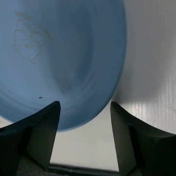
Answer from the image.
Any idea how far the blue plate @ (61,54) is from the surface at (75,136) (cm)? A rough figure will do. Just the number. Answer: 11
Need the farther of the surface at (87,152) and the blue plate @ (61,54) from the camera. Answer: surface at (87,152)
Which would the camera see as farther away: the surface at (85,80) or the surface at (38,151)? Answer: surface at (85,80)
Taking depth into account, what's the distance between the surface at (114,116) and the surface at (38,151) (cm)? A rough figure will do. Just the number. Answer: 6
The surface at (73,104) and the surface at (75,136): which of them is farther from the lens? Answer: surface at (75,136)
how far away is the surface at (114,116) from the camera in this shot
[cm] A rough figure will do. Just the number. Answer: 12
Range to the surface at (58,104) (cm)? A rough figure will do. Just the number. Answer: 14
